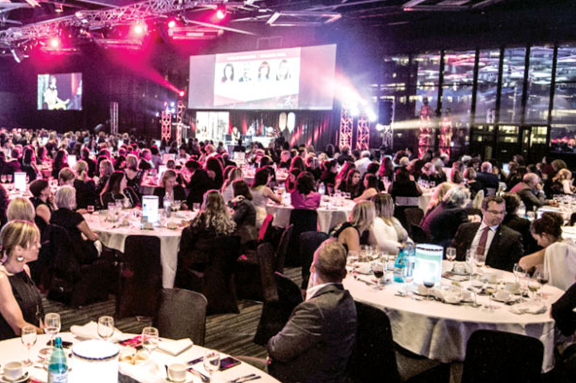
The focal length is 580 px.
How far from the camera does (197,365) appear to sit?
10.0 feet

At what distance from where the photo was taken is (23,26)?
16.0 m

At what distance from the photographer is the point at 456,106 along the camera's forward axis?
54.0 ft

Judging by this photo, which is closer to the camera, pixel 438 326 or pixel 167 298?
pixel 167 298

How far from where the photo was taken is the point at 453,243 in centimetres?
691

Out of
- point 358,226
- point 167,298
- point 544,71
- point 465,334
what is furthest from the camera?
point 544,71

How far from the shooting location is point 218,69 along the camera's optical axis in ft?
65.3

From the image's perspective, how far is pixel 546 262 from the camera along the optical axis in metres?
5.82

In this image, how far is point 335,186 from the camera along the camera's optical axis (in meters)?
11.8

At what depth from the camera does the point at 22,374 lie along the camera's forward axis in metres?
2.59

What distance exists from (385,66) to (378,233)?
11837mm

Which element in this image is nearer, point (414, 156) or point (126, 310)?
point (126, 310)

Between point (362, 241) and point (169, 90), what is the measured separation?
16527mm

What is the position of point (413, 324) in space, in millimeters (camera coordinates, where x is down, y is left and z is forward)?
(970, -837, 4651)

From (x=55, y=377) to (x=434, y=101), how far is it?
15339 millimetres

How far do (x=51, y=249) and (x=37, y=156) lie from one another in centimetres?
743

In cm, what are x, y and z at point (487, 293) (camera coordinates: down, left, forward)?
(80, -147, 518)

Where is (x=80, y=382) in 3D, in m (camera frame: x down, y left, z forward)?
(0.75, 0.81, 2.15)

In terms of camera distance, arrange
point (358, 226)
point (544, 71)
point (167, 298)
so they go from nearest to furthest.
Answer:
point (167, 298), point (358, 226), point (544, 71)

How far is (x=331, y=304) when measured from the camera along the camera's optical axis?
10.9 ft

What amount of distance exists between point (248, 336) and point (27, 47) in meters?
20.5

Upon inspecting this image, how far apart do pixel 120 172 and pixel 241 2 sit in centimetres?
576
